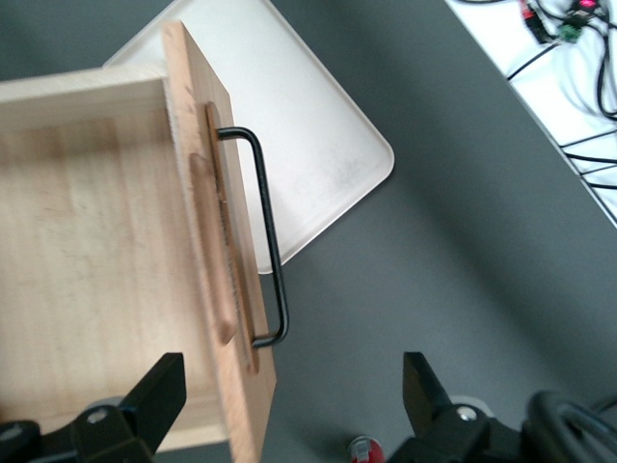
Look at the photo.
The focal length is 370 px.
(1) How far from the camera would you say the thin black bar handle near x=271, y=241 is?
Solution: 0.287 m.
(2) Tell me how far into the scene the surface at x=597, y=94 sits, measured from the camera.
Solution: 0.522 m.
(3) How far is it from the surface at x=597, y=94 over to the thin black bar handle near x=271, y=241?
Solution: 0.534 m.
